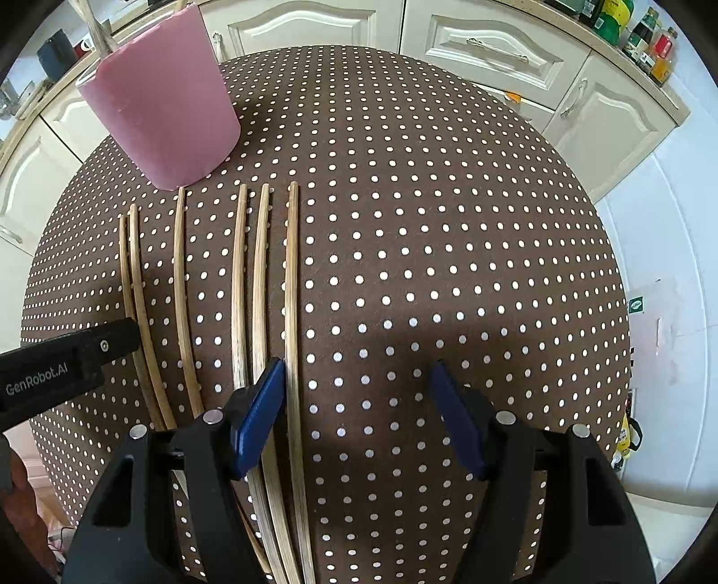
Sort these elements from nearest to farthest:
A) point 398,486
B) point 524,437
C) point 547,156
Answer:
point 524,437 < point 398,486 < point 547,156

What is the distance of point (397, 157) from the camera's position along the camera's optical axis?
153 millimetres

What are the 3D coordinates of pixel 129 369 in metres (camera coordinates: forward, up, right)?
(0.115, -0.045, -0.133)

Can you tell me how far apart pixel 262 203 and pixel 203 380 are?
0.098m

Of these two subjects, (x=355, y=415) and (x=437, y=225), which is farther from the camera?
(x=437, y=225)

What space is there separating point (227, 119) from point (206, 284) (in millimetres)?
108

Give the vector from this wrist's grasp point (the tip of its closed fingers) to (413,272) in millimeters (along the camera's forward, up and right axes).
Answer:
(4, 46, 26)

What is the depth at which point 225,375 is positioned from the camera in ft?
0.386

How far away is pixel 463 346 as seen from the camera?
4.85 inches

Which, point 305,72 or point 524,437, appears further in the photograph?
point 305,72

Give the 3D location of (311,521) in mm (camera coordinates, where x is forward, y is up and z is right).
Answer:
(98, -110, -23)

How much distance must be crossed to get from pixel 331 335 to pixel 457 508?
10.9 cm

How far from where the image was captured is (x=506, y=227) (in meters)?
0.141

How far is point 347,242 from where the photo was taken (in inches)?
5.39

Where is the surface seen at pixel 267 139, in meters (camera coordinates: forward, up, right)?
(0.158, 0.103, -0.061)

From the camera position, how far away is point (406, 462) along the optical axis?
0.108 m

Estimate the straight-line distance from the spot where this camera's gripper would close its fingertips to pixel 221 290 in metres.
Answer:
0.081

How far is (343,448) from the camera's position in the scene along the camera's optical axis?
110mm

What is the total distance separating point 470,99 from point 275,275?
0.686 ft

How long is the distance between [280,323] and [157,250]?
96 mm

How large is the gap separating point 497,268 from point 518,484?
0.370 feet

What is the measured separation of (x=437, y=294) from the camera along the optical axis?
0.428 ft

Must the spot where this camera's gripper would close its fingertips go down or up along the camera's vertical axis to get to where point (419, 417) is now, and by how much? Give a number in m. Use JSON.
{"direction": "down", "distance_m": 0.020}

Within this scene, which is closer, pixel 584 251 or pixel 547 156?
pixel 584 251

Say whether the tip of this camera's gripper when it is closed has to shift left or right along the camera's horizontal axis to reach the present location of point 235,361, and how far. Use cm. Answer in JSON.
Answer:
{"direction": "left", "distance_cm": 5.7}

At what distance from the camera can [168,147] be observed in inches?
4.54

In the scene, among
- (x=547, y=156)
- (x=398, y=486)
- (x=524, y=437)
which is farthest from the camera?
(x=547, y=156)
